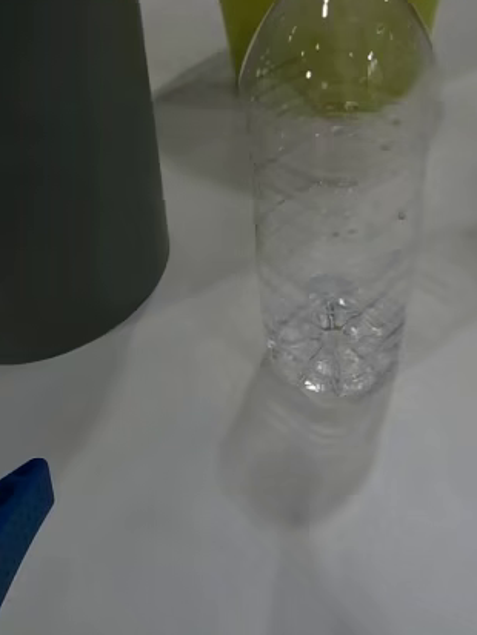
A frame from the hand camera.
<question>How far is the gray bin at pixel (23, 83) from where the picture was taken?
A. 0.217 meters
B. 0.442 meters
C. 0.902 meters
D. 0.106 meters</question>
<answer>A</answer>
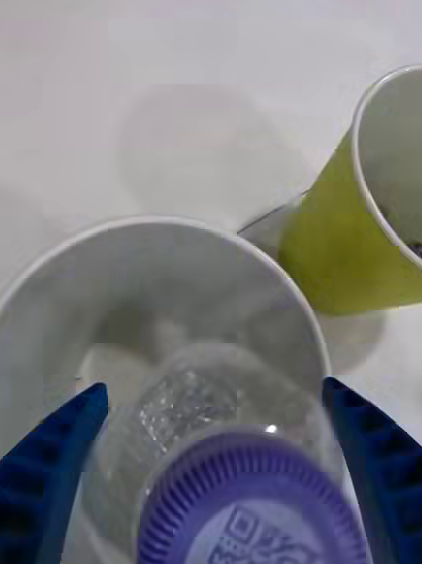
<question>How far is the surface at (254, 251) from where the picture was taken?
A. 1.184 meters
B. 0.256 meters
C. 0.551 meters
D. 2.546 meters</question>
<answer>B</answer>
